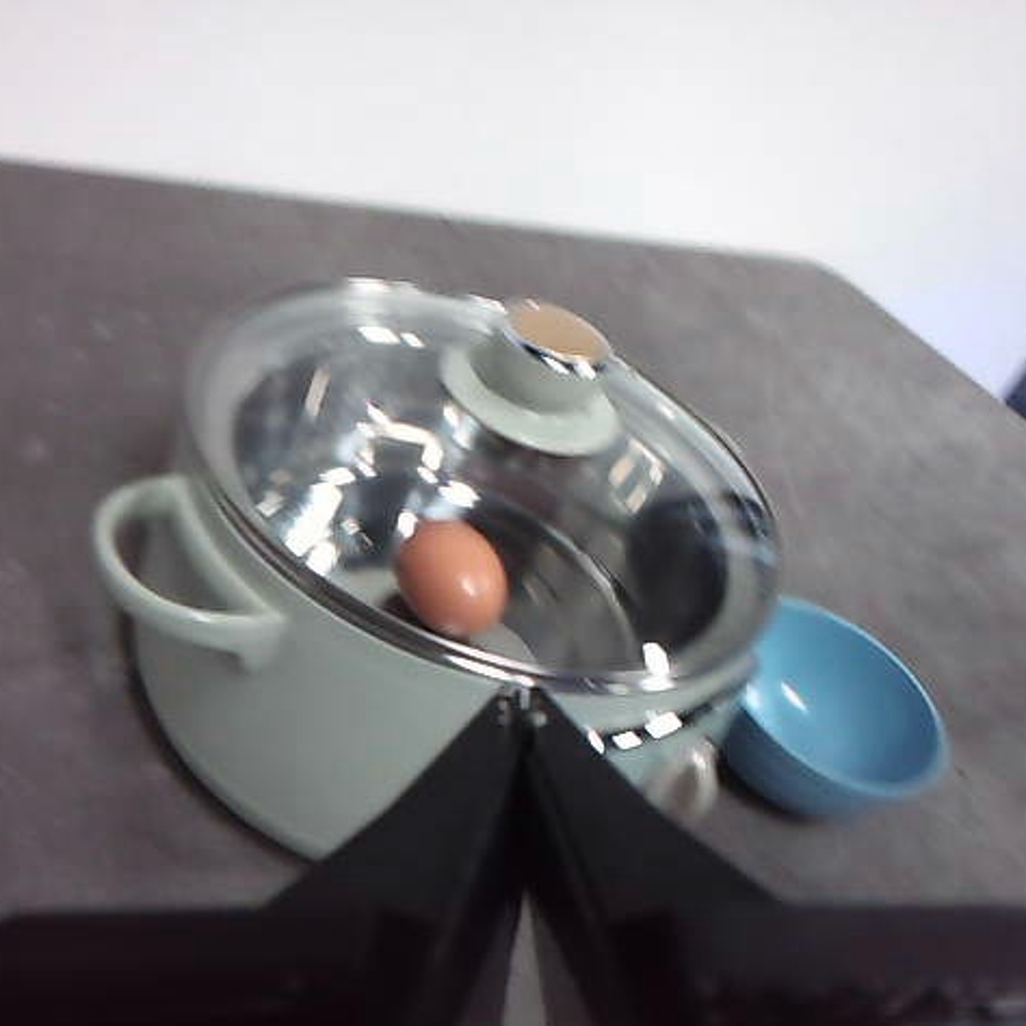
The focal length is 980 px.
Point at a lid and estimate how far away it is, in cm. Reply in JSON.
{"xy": [366, 412], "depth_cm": 44.0}
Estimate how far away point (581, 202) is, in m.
0.982
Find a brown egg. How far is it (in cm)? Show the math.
Pixel: (453, 583)
Edges: (411, 537), (495, 621)
Span in pixels = √((495 - 411)² + (621 - 537)²) = 119 px
Actual span ≈ 5.0 cm
Depth = focal length × actual span / span in pixels = 980 × 5.0 / 119 = 41.2 cm
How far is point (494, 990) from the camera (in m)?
0.107
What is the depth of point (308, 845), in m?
0.344
